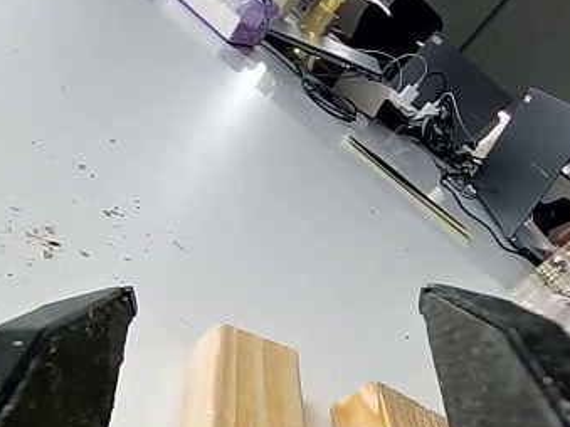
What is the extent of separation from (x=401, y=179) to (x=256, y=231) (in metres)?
0.448

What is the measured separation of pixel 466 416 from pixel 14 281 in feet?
0.441

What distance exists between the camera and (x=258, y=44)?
2.370ft

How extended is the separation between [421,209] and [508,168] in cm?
49.4

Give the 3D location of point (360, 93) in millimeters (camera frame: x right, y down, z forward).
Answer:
(135, -213, 952)

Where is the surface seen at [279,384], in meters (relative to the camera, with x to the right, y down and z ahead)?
(-0.002, 0.056, 0.161)

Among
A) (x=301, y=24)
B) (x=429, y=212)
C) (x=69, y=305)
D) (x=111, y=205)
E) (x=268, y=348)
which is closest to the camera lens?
(x=69, y=305)

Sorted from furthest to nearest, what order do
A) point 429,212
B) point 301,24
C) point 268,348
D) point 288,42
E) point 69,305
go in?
point 301,24, point 288,42, point 429,212, point 268,348, point 69,305

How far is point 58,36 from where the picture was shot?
1.023ft

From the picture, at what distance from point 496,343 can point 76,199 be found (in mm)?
178

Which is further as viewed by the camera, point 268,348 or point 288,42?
point 288,42

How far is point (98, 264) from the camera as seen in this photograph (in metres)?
0.183

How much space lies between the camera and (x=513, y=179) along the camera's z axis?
1.012m

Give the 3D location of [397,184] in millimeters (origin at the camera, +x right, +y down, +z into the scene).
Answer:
(142, -36, 660)

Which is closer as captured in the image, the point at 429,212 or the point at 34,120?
the point at 34,120

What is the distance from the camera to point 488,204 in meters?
1.053

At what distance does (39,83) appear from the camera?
0.254m

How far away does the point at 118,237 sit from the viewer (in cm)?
20.2

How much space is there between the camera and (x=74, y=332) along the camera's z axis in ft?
0.238

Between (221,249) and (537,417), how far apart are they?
0.644 ft

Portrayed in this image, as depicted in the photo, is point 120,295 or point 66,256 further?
point 66,256

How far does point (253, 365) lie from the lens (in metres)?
0.160

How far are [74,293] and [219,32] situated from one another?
1.727 ft
